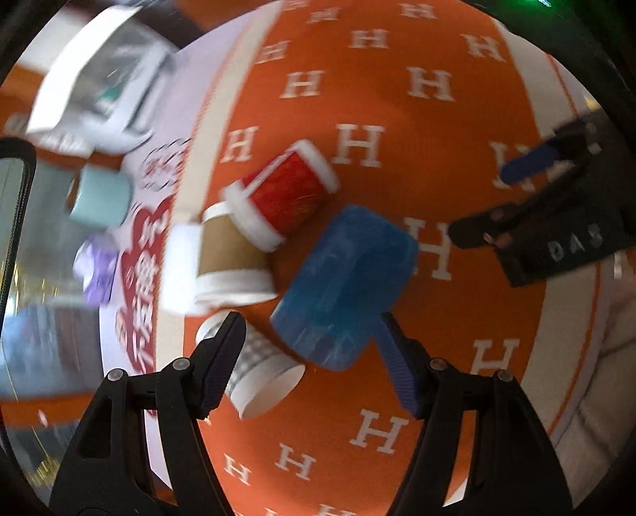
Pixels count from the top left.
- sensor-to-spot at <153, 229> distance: 34.4 centimetres
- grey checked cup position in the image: <258, 369>
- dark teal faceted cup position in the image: dark teal faceted cup not found
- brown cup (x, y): <230, 258>
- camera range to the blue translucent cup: 16.1 centimetres
